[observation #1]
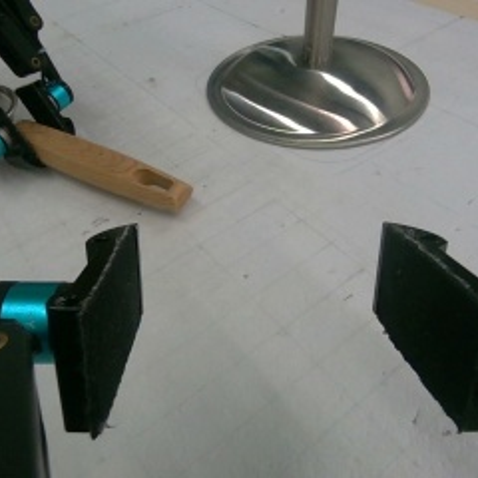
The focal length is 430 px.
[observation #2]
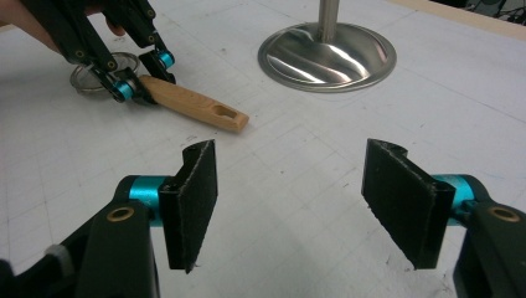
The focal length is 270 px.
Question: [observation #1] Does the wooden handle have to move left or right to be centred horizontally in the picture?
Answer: Right

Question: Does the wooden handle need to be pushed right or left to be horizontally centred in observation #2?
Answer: Right

